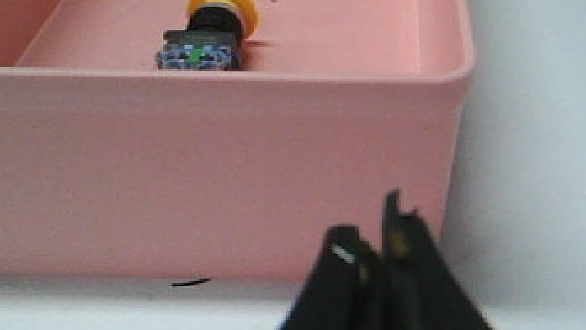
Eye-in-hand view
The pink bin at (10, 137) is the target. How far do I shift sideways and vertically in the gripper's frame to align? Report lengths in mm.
left 123 mm / down 52 mm
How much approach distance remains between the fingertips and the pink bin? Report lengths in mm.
155 mm
